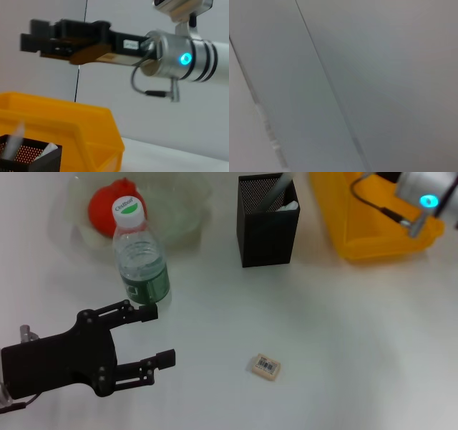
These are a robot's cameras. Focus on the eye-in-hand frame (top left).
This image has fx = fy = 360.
Query: If I'm looking through this camera, how far away is the yellow bin @ (72, 131), in inches?
Result: 17.9 inches.
Query: What distance is the surface at (141, 128) from the camera at, in inches?
Result: 34.6 inches.
Query: Tell me whether the surface at (137, 7) is closer to the camera than the surface at (10, 160). Reply YES or NO.
Result: NO.
Query: Next: depth of the surface at (169, 133) minus depth of the surface at (70, 116). I need it in inches.
Result: 10.4 inches.
Query: Using depth, how far is the surface at (141, 128) from the yellow bin @ (72, 131), in inches?
Result: 17.4 inches.
Query: What's the depth to the surface at (73, 130), in inches?
Result: 17.8 inches.
